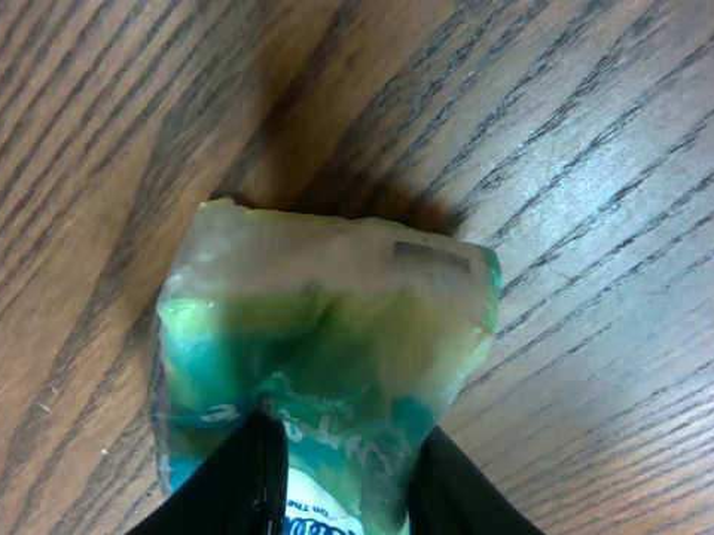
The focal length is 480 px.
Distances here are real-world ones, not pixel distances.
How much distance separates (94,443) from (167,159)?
79mm

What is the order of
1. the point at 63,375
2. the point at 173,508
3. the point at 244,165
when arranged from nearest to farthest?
the point at 173,508, the point at 244,165, the point at 63,375

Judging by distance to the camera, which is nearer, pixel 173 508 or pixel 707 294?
pixel 173 508

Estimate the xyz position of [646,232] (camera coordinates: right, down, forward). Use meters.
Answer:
(0.051, -0.006, 0.087)

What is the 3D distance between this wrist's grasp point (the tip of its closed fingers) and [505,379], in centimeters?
3.9

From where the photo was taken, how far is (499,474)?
0.122 metres

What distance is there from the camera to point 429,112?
0.249 ft

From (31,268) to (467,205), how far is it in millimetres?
83

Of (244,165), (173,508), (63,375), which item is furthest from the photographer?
(63,375)

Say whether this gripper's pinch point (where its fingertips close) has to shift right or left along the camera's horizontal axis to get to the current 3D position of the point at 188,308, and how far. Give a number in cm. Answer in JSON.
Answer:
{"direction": "left", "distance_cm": 2.0}

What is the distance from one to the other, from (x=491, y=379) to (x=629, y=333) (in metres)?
0.029

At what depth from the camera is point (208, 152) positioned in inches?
3.11

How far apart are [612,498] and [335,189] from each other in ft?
0.361

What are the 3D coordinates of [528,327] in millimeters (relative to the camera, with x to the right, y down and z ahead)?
(34, 12, 98)

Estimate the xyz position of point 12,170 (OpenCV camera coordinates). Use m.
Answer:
(-0.059, -0.017, 0.080)

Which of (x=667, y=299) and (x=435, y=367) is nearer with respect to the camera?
(x=435, y=367)

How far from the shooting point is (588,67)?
0.073 m

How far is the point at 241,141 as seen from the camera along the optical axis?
0.078 metres

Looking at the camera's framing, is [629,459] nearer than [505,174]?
No

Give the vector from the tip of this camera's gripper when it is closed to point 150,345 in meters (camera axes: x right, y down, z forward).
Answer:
(-0.039, -0.017, 0.005)

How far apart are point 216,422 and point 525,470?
82 mm

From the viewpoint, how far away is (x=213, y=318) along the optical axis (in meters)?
0.071

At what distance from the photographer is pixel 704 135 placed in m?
0.078

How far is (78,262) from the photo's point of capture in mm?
90

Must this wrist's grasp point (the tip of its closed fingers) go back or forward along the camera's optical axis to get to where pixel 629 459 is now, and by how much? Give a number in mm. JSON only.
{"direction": "forward", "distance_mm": 24}

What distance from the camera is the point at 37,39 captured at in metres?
0.070

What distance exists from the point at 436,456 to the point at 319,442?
0.018m
